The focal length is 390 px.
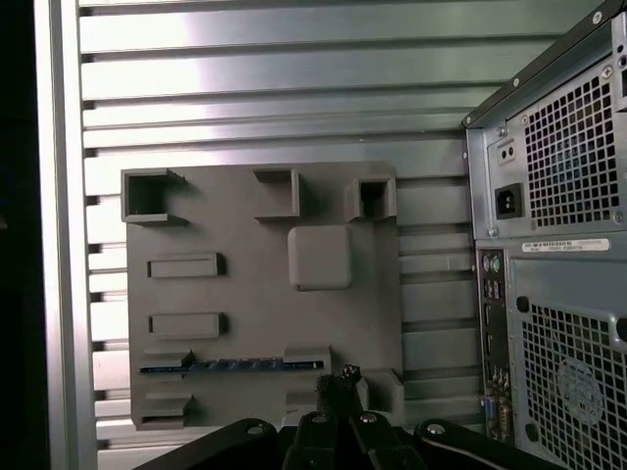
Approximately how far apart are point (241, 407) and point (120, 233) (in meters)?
0.172

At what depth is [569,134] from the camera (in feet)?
0.704

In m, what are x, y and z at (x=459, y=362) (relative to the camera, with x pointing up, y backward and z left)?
(-0.101, -0.319, -0.122)

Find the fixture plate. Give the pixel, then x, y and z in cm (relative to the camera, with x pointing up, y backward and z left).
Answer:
(234, 293), at (-4.2, -31.0, 6.2)

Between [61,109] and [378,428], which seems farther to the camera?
[61,109]

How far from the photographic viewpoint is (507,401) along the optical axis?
271 millimetres

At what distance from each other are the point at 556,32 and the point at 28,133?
1.256 m

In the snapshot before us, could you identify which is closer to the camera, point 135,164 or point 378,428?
point 378,428

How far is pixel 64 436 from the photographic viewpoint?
0.308 metres

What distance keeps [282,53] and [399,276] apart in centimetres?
21.1

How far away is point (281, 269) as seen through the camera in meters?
0.311

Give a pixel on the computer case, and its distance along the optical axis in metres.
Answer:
[549, 293], 0.221 metres

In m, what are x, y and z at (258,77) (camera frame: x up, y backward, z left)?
(0.136, -0.324, 0.045)

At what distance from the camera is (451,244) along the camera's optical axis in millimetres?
323

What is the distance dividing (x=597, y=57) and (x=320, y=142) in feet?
0.622

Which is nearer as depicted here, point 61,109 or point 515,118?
point 515,118

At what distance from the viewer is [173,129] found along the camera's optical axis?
1.054ft

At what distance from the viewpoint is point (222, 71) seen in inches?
12.75

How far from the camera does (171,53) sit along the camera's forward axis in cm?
32.4
